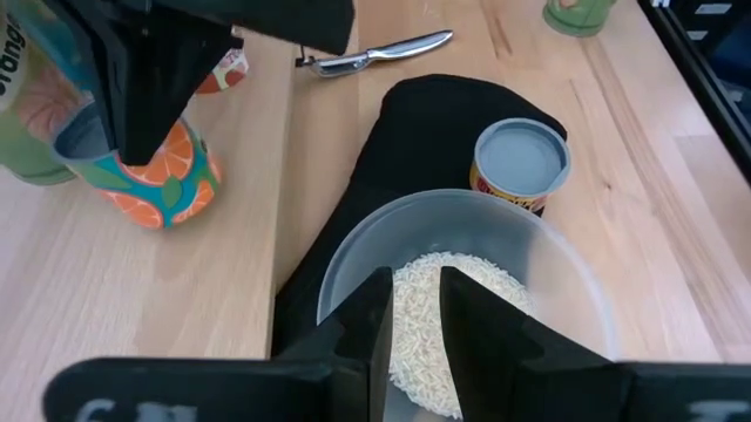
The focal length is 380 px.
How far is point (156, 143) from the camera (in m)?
0.181
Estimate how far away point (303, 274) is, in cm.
26.2
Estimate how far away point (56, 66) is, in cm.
22.8
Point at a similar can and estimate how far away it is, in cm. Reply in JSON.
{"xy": [520, 164], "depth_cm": 26.8}
